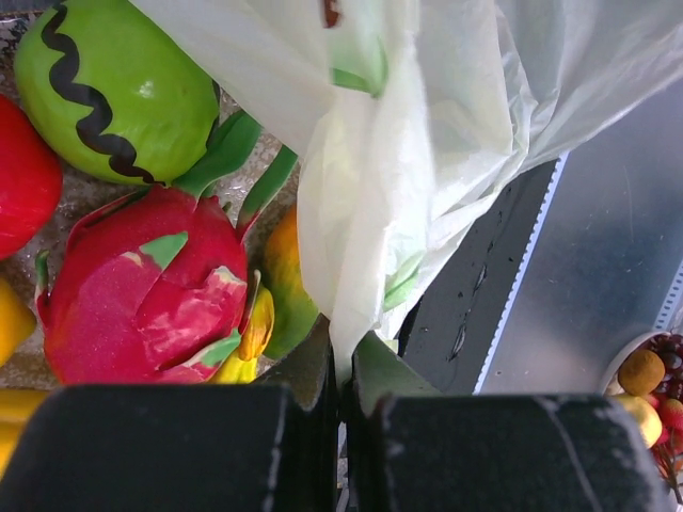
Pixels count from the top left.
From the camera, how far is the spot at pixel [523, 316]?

46.8 centimetres

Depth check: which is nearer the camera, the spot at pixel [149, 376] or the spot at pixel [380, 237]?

the spot at pixel [380, 237]

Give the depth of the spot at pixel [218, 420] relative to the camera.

3.2 centimetres

